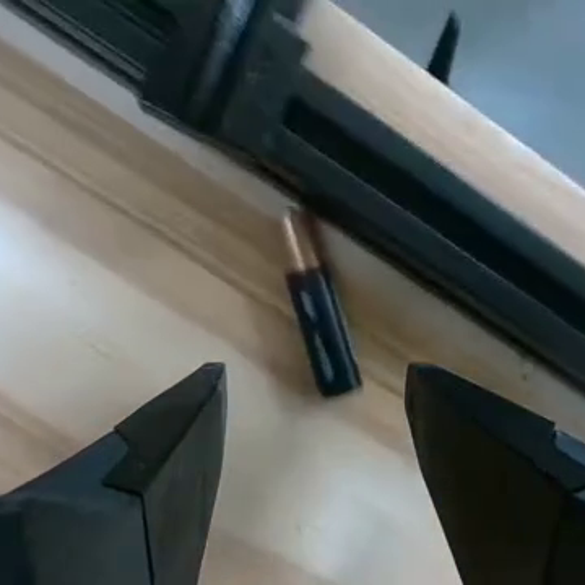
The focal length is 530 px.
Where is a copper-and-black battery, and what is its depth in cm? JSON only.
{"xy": [314, 299], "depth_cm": 12.4}
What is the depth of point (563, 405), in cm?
13.7
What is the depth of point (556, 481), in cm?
6.1
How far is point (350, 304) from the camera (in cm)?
12.8
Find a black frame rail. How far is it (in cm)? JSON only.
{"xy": [205, 54], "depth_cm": 10.2}
